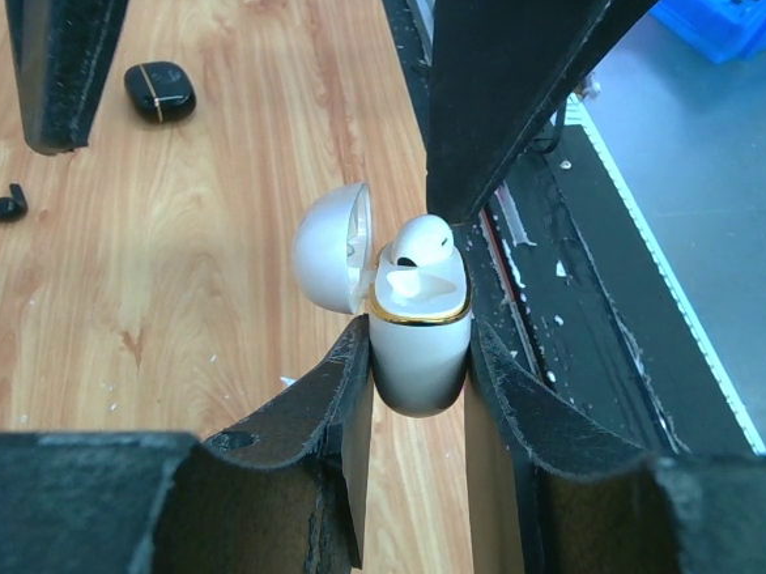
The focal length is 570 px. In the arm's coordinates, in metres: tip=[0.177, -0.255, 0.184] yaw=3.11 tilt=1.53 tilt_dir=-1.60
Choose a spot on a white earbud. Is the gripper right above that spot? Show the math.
White earbud: pixel (422, 246)
Where the gripper would land: (421, 331)
Error right in the picture ≈ -0.002 m
Error up in the picture ≈ 0.012 m
Picture right, in the arm's axes = (cos(yaw), sin(yaw)) = (cos(3.11), sin(3.11)) = (-1.000, 0.032)
Picture up, in the arm's axes = (-sin(yaw), cos(yaw)) = (-0.032, -1.000)
Move = error right · picture right + error up · picture up = -0.002 · (-1.000, 0.032) + 0.012 · (-0.032, -1.000) = (0.002, -0.012) m
Target = tip + move = (0.177, -0.255) + (0.002, -0.012) = (0.179, -0.267) m
Distance to move = √(0.002² + (-0.012)²) = 0.012 m
Lined up (within 0.02 m)? 0.012 < 0.02, so yes
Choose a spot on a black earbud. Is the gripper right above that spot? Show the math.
Black earbud: pixel (11, 207)
Where the gripper would land: (421, 331)
Error right in the picture ≈ -0.228 m
Error up in the picture ≈ 0.152 m
Picture right, in the arm's axes = (cos(yaw), sin(yaw)) = (cos(3.11), sin(3.11)) = (-1.000, 0.032)
Picture up, in the arm's axes = (-sin(yaw), cos(yaw)) = (-0.032, -1.000)
Move = error right · picture right + error up · picture up = -0.228 · (-1.000, 0.032) + 0.152 · (-0.032, -1.000) = (0.223, -0.159) m
Target = tip + move = (0.177, -0.255) + (0.223, -0.159) = (0.400, -0.414) m
Distance to move = √(0.223² + (-0.159)²) = 0.274 m
Lined up (within 0.02 m)? 0.274 ≥ 0.02, so no
